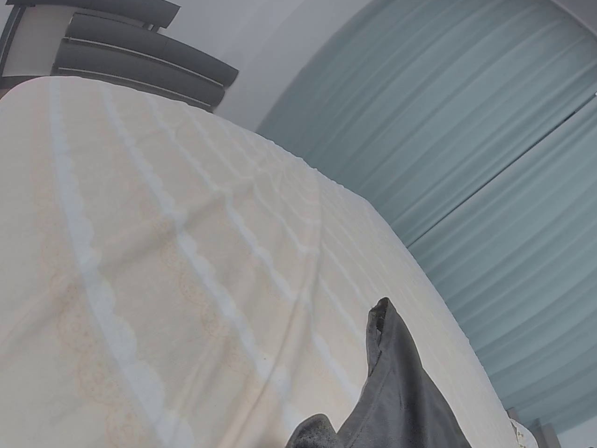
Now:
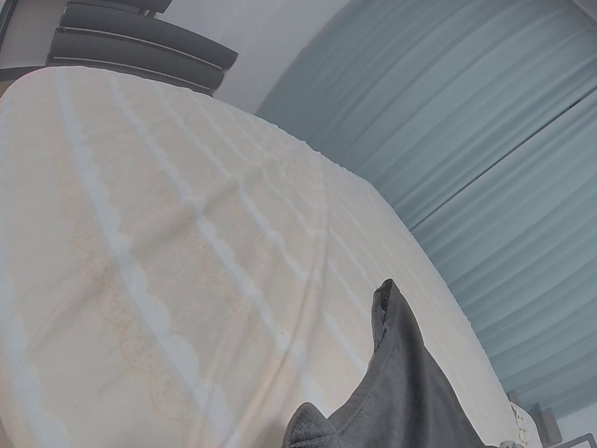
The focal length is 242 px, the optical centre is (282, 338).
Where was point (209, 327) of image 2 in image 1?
[179, 353]
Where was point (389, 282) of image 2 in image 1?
[386, 300]
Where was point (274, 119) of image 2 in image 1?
[274, 137]
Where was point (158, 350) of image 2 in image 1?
[120, 379]
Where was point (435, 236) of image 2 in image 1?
[433, 253]
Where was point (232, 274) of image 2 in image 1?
[210, 293]
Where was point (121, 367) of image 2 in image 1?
[78, 397]
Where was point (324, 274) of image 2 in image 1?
[315, 293]
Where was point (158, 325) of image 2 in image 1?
[122, 350]
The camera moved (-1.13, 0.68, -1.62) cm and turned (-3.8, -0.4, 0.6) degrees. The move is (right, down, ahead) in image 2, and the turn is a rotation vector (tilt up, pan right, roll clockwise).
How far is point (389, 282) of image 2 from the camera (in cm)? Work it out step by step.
Match in image 1: (386, 300)
Lens distortion: too large to triangulate
Depth by eye ≈ 32.5 cm
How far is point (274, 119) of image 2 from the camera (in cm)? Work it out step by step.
Match in image 1: (274, 137)
Lens distortion: too large to triangulate
Depth by eye ≈ 156.3 cm
